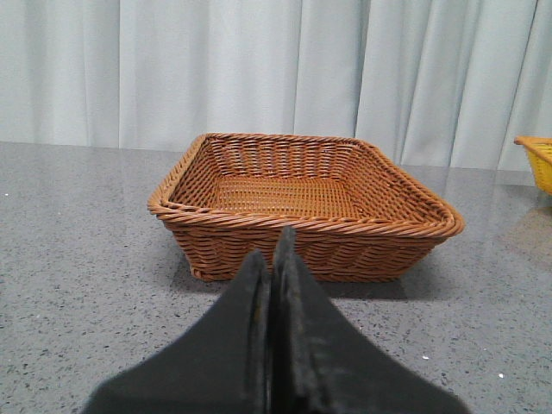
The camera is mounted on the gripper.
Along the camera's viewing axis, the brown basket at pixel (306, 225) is 29.8 cm out.
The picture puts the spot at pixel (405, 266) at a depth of 34.2 cm.
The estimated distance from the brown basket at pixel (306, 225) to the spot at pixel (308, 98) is 50.0 cm.
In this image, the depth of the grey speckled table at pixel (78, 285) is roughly 32.6 cm.
